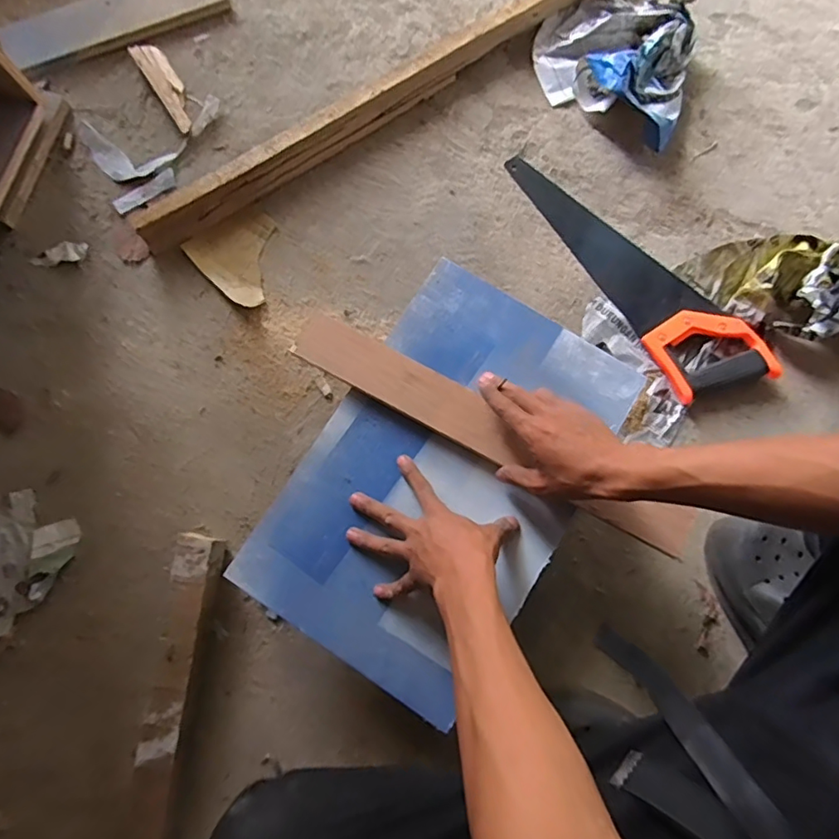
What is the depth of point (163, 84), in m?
0.75
